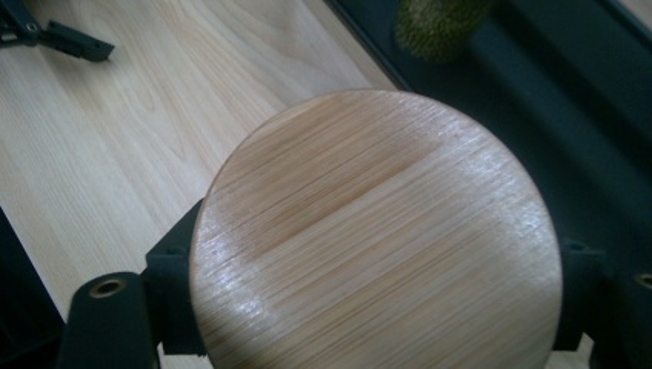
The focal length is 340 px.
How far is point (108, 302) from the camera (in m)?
0.061
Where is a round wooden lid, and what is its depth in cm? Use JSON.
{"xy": [377, 237], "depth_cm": 6.8}
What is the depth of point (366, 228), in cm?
6.8
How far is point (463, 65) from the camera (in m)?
0.267
